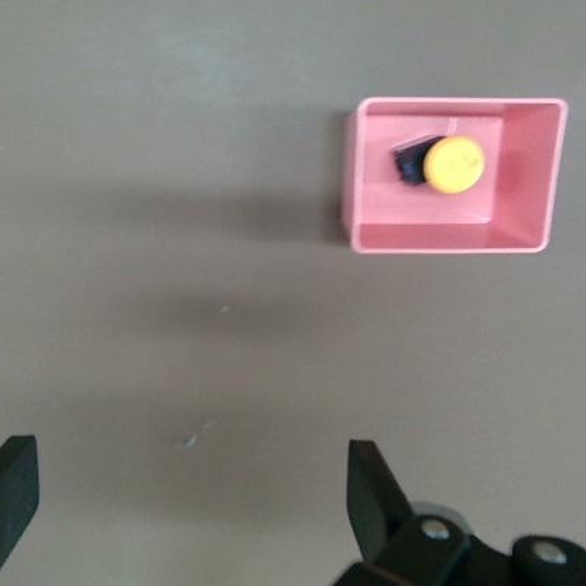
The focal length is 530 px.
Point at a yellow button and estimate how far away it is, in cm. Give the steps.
Pixel: (454, 160)
Opposite edges: (424, 164), (483, 164)
Apparent span = 483 - 424 = 59 px
Physical span ~ 4.0 cm
Distance from the camera = focal length * physical span / apparent span = 530 * 4.0 / 59 = 35.9 cm
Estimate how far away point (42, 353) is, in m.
0.474
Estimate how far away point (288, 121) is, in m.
0.429
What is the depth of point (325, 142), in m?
0.434
